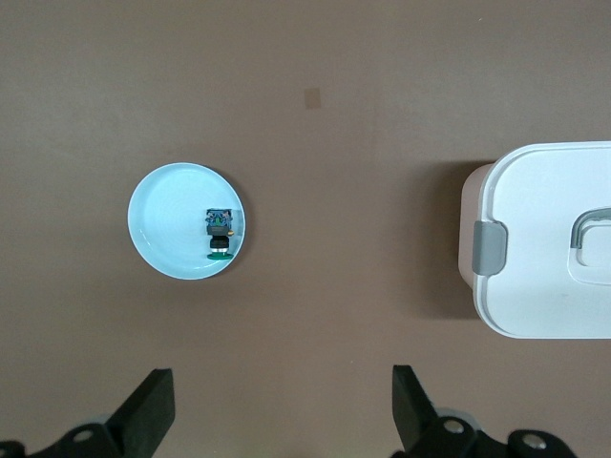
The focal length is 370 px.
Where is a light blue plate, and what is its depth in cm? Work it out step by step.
Pixel: (170, 200)
Opposite edges: (128, 221), (244, 221)
Size in the image = 244 - 128 = 116 px
Real size: about 18.5 cm
Distance from the camera = focal length * real size / size in the image = 370 * 18.5 / 116 = 59.0 cm
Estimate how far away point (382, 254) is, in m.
0.595
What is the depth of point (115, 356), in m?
0.642
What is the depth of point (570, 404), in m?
0.633
